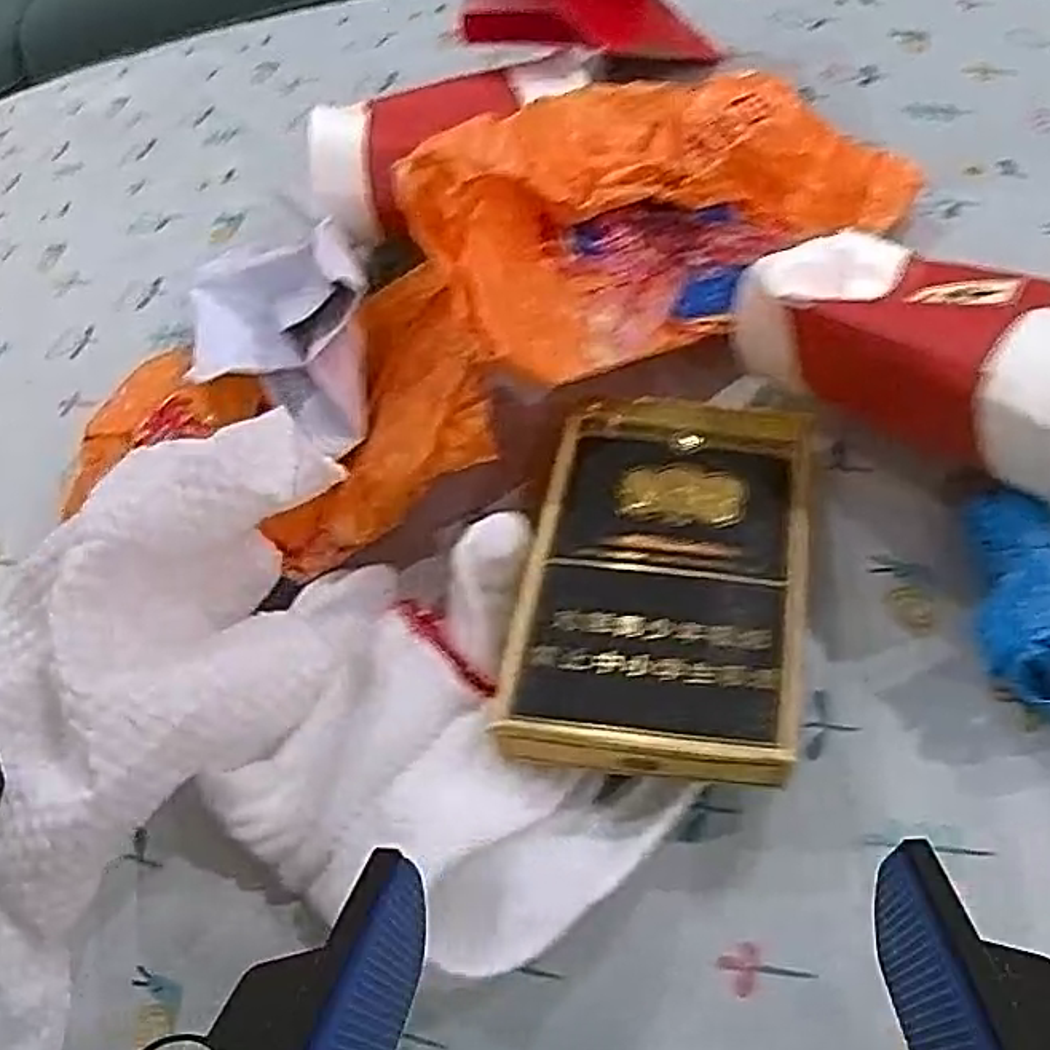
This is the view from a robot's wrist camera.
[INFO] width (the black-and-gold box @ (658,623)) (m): 0.056
